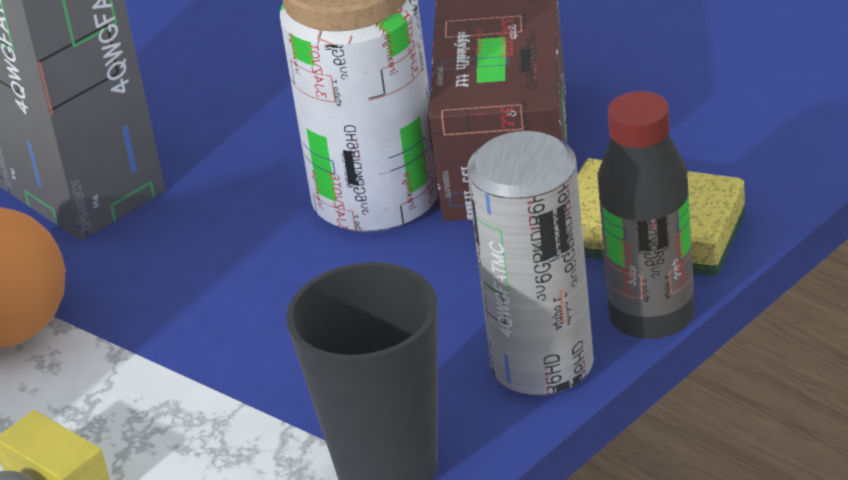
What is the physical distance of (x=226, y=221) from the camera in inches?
54.39

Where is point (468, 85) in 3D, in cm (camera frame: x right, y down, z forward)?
(2.5, -8.5, 133.5)

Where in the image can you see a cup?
(376, 388)

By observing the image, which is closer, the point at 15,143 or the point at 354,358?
the point at 354,358

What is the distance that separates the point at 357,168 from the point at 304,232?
6.2 centimetres

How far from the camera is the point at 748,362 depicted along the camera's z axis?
2.30 meters

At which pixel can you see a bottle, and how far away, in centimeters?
(645, 221), 121.2 centimeters

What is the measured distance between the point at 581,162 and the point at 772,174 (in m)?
0.11

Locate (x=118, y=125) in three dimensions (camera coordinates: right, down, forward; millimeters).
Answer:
(-173, -65, 1365)

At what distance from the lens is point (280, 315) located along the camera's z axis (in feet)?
4.29

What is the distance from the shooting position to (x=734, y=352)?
7.595 feet

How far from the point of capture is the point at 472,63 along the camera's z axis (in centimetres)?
135.2

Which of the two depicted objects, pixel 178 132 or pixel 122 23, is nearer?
pixel 122 23

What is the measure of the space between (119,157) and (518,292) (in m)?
0.30

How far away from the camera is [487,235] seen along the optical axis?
1175 mm

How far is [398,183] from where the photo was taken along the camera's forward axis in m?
1.33

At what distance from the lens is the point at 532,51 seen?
135.5 cm

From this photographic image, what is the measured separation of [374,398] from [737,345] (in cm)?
123.5

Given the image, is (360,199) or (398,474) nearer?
(398,474)
